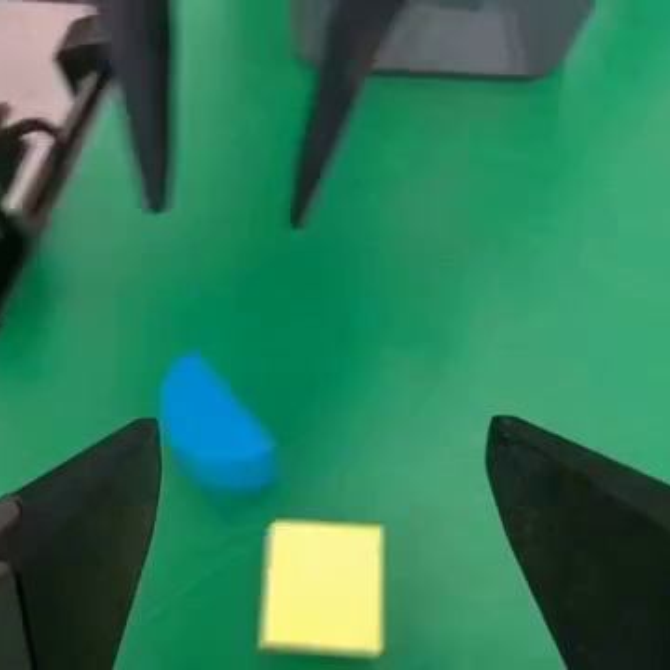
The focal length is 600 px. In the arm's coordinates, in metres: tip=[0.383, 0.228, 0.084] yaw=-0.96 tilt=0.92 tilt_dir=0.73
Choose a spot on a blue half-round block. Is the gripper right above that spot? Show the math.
Blue half-round block: at (214, 423)
Spot straight below the gripper: (335, 531)
Gap right in the image ≈ -0.031 m
Gap up in the image ≈ 0.027 m
Image right, in the arm's axes = (cos(yaw), sin(yaw)) = (cos(-0.96), sin(-0.96)) = (0.574, -0.819)
Image up, in the arm's axes = (-sin(yaw), cos(yaw)) = (0.819, 0.574)
Move = gap right * image right + gap up * image up = -0.031 * (0.574, -0.819) + 0.027 * (0.819, 0.574) = (0.004, 0.041) m
Target = tip + move = (0.383, 0.228) + (0.004, 0.041) = (0.387, 0.269) m
Length of the move = sqrt(0.004^2 + 0.041^2) = 0.041 m
Lined up (within 0.02 m)? 0.041 >= 0.02, so no
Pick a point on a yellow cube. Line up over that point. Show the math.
Yellow cube: at (321, 587)
Spot straight below the gripper: (335, 531)
Gap right in the image ≈ -0.004 m
Gap up in the image ≈ -0.014 m
Image right, in the arm's axes = (cos(yaw), sin(yaw)) = (cos(-0.96), sin(-0.96)) = (0.574, -0.819)
Image up, in the arm's axes = (-sin(yaw), cos(yaw)) = (0.819, 0.574)
Move = gap right * image right + gap up * image up = -0.004 * (0.574, -0.819) + (-0.014) * (0.819, 0.574) = (-0.014, -0.005) m
Target = tip + move = (0.383, 0.228) + (-0.014, -0.005) = (0.369, 0.223) m
Length of the move = sqrt((-0.014)^2 + (-0.005)^2) = 0.015 m
Lined up to begin with (within 0.02 m)? 0.015 < 0.02, so yes
